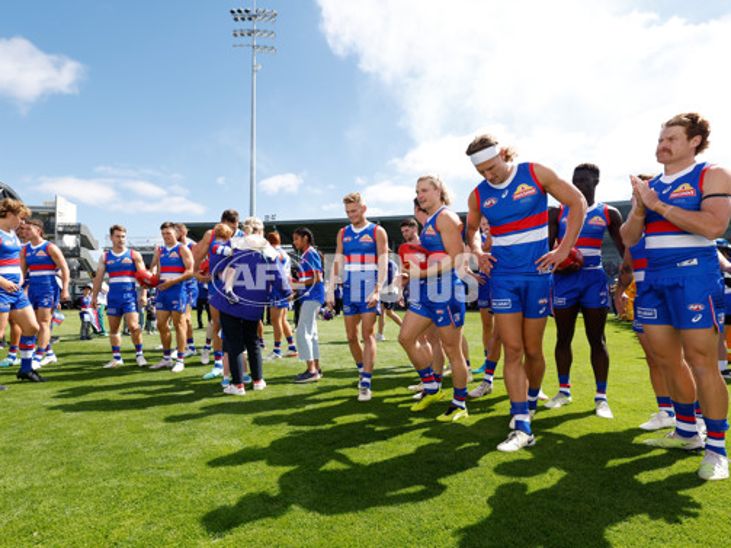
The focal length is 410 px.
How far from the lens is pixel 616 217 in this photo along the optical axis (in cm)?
432

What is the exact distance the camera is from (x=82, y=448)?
3.11 meters

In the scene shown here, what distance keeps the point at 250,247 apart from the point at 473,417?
3.07 m

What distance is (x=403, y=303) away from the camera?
7.87m

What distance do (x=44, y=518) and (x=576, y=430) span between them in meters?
3.84

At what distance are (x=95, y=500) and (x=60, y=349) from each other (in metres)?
8.26

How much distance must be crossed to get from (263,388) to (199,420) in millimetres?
1429

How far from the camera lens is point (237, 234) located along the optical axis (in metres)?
5.27

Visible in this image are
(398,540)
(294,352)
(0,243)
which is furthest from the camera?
(294,352)

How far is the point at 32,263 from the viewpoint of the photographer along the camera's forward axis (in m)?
6.27

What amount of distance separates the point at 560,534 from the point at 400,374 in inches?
169

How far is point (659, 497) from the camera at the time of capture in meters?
2.46

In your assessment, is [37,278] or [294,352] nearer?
[37,278]

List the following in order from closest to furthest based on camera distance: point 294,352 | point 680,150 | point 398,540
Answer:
point 398,540
point 680,150
point 294,352

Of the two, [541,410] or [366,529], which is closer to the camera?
[366,529]

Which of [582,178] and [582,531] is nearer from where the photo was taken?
[582,531]

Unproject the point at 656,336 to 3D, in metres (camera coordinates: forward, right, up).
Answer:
(3.07, 2.08, -0.45)

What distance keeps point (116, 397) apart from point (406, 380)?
145 inches

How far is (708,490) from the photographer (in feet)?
8.41

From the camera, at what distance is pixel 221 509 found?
2241mm

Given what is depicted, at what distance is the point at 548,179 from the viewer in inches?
126

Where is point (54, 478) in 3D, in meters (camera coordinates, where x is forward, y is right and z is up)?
(2.59, -2.02, -1.33)

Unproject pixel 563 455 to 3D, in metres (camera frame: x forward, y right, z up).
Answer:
(3.07, 1.43, -1.32)
